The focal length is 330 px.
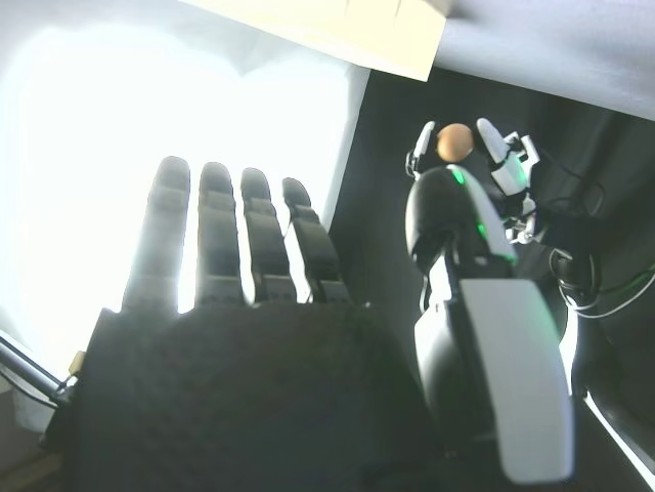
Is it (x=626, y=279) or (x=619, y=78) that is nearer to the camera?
(x=619, y=78)

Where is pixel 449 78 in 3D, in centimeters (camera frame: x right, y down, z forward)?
(28.3, -43.6, 74.9)

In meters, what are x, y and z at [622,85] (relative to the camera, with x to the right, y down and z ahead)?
(0.368, -0.224, 0.381)

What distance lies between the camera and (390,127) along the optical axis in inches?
31.76

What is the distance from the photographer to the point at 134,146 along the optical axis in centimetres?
40.8

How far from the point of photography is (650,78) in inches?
12.53

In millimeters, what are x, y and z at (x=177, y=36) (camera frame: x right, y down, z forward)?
(-181, -272, 374)

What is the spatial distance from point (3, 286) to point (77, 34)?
0.293 m

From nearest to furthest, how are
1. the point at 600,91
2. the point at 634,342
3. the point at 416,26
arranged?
the point at 416,26
the point at 600,91
the point at 634,342

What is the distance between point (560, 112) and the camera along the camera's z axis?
664mm

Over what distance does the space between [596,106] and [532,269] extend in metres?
0.363

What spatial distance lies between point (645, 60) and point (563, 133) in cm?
45.5

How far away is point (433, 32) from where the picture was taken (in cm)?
33.0

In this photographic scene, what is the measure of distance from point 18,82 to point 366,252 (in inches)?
30.09

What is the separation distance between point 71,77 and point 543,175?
0.852m

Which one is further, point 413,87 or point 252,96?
point 413,87

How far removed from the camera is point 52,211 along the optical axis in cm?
37.0

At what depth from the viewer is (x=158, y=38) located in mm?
361

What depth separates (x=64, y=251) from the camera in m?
0.400

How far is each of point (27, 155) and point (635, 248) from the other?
0.995 metres

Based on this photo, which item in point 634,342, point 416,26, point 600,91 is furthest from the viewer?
point 634,342

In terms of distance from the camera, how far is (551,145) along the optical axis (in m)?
0.690

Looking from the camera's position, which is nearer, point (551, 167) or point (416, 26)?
point (416, 26)
